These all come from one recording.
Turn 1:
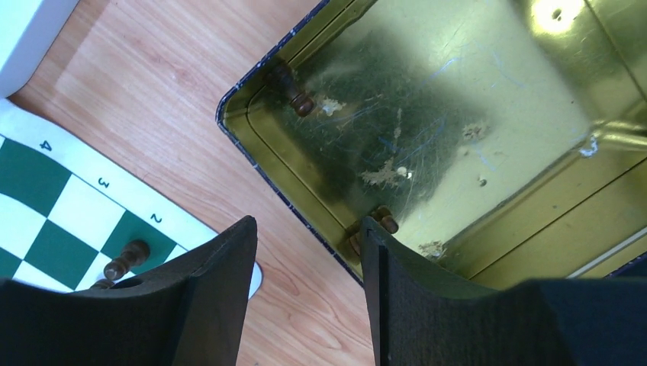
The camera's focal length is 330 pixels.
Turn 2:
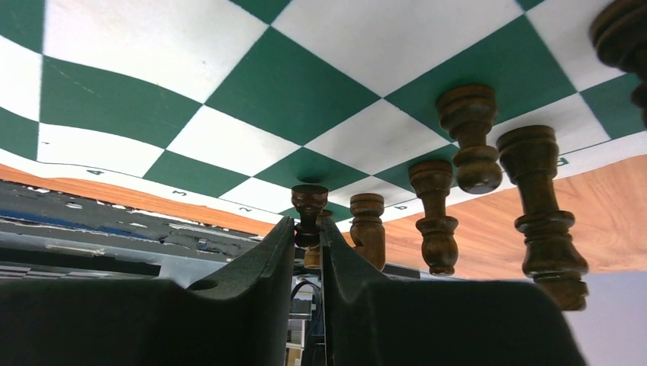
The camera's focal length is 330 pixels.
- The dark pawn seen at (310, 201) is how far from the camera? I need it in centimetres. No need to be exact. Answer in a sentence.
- The distance between the lens and the dark pawn seen at (310, 201) is 14 centimeters.
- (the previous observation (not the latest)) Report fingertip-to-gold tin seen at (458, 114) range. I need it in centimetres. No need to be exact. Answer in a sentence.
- From the fingertips, the distance to the gold tin seen at (458, 114) comes to 10 centimeters.
